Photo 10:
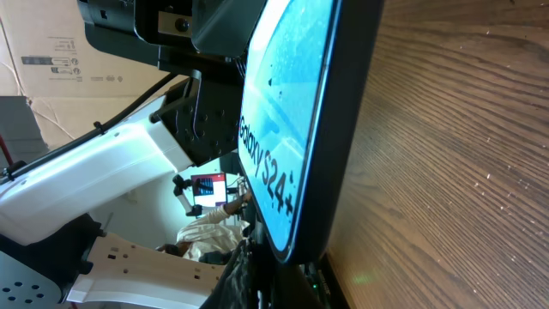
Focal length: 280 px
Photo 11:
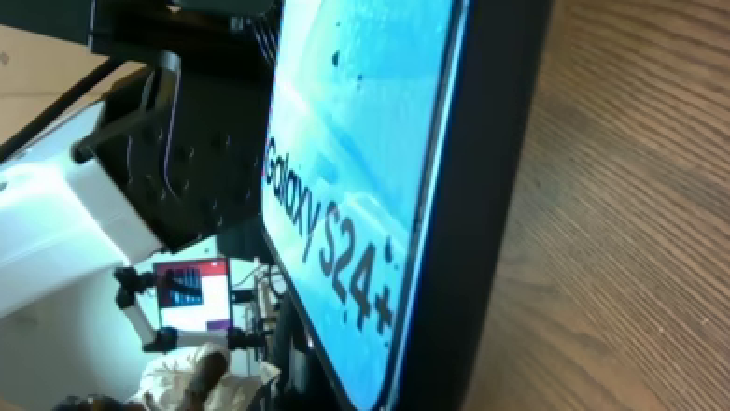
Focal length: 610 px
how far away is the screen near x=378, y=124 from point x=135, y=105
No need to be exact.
They're about 8 inches apart.
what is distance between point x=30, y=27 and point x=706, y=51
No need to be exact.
Estimated: 9 inches.
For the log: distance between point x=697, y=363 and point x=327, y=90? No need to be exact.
roughly 8 inches
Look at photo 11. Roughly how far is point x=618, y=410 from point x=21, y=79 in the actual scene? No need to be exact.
They're about 31 inches apart.
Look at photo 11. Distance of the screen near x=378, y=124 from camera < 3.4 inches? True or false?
true
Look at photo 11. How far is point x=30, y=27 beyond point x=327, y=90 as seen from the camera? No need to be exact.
5 inches behind.
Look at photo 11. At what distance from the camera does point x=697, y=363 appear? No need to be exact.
That's 9 inches.
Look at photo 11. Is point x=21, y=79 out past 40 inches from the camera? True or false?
false
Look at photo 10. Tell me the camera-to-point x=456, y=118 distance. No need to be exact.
Depth: 8 inches.
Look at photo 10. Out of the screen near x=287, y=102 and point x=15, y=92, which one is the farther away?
The farther one is point x=15, y=92.
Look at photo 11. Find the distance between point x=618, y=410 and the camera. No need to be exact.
11 inches from the camera.
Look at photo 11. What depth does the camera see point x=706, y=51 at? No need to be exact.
Around 8 inches.
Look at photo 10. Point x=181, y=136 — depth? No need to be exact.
9 inches or so.
